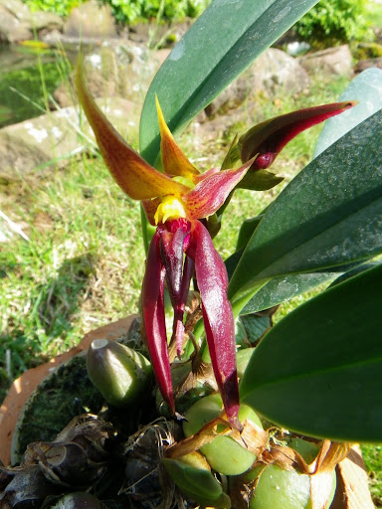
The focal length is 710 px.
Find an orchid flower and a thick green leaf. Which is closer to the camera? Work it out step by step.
Orchid flower: pixel (183, 238), depth: about 28.0 cm
Thick green leaf: pixel (286, 289), depth: about 34.3 cm
Compare the depths: 28.0 < 34.3
Closer: orchid flower
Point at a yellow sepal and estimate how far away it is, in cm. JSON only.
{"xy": [122, 152], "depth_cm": 24.7}
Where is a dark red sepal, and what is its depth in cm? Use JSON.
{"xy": [216, 316], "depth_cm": 26.7}
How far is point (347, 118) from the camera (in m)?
0.40
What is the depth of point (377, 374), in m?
0.26
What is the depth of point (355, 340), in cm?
26.2
